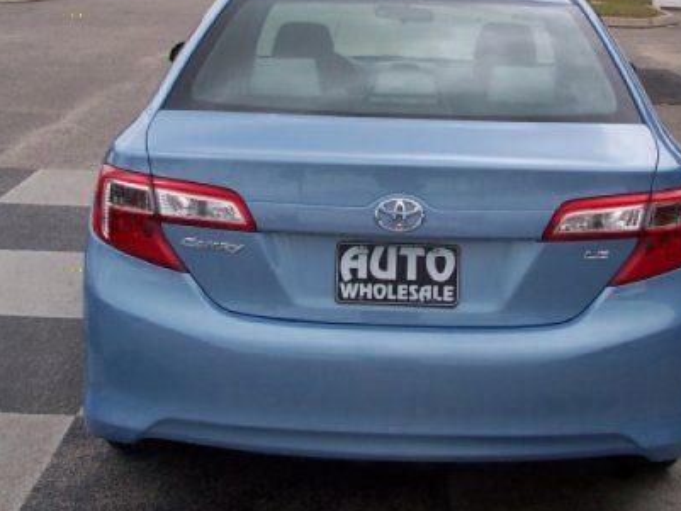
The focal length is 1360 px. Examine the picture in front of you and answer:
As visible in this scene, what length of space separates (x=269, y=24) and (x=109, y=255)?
4.06 ft

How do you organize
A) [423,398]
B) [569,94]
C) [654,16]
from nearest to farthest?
[423,398] → [569,94] → [654,16]

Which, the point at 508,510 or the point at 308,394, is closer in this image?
the point at 308,394

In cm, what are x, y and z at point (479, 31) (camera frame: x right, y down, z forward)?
(49, -79, 474)

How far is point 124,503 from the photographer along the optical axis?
442 cm

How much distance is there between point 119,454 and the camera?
473cm

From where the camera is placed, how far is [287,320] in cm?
375

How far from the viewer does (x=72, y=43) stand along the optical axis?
60.3 feet

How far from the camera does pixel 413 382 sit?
11.9ft

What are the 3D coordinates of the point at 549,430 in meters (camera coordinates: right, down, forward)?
(0.57, 0.47, 3.69)

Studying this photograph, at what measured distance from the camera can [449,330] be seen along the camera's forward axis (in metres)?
3.71

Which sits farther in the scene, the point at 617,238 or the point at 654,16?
the point at 654,16

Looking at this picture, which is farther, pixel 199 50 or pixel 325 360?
pixel 199 50

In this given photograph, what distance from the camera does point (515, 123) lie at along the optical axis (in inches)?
162

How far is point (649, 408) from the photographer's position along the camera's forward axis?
3760mm

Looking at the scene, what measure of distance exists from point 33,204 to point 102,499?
4.38 metres

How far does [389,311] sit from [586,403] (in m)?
0.59

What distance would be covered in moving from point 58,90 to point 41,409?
28.4ft

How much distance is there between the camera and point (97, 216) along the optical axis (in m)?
4.04

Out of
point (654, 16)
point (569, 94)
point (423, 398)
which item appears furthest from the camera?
point (654, 16)

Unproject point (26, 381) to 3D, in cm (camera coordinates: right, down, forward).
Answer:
(-125, 50, 552)

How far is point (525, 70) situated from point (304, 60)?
2.44ft

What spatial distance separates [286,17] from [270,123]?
857 millimetres
